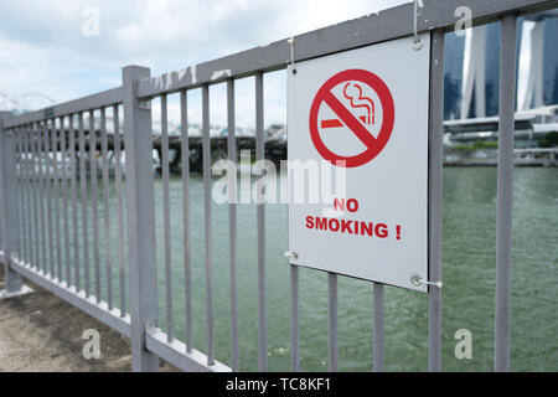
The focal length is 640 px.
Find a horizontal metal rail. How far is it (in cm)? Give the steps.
Location: (76, 297)
Endpoints: (1, 258), (129, 328)
Apparent size = sqrt((129 - 1)^2 + (328 - 258)^2) = 146 px
True size ≈ 52.3 cm
Distance = focal length * true size / apparent size = 640 * 52.3 / 146 = 229.3 cm
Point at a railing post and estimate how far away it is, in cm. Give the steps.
Location: (140, 220)
Endpoints: (135, 66), (148, 371)
Apparent size = sqrt((148 - 135)^2 + (371 - 66)^2) = 305 px
True size ≈ 91.3 cm
Distance = focal length * true size / apparent size = 640 * 91.3 / 305 = 191.6 cm
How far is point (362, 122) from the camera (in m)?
1.28
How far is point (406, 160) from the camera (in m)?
1.23
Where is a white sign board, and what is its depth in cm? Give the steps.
Location: (370, 159)
Endpoints: (362, 47), (362, 278)
Apparent size = 278 - 47 = 231 px
True size ≈ 46.3 cm
Distance = focal length * true size / apparent size = 640 * 46.3 / 231 = 128.3 cm
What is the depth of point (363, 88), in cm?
127.4
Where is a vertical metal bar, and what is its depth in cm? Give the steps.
Location: (504, 195)
Endpoints: (501, 369), (509, 14)
Apparent size = sqrt((509 - 501)^2 + (369 - 14)^2) = 355 px
True size ≈ 63.6 cm
Distance = focal length * true size / apparent size = 640 * 63.6 / 355 = 114.7 cm
